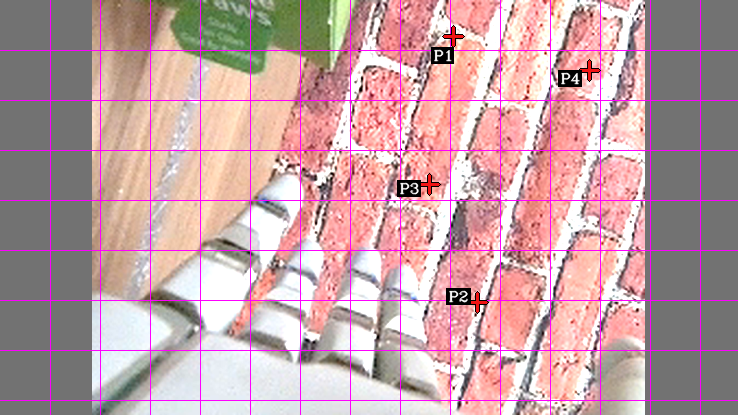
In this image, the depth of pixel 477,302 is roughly 55 cm.
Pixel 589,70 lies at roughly 55 cm from the camera.
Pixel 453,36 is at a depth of 56 cm.
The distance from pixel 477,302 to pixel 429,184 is 14 cm.
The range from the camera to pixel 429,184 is 55 cm.
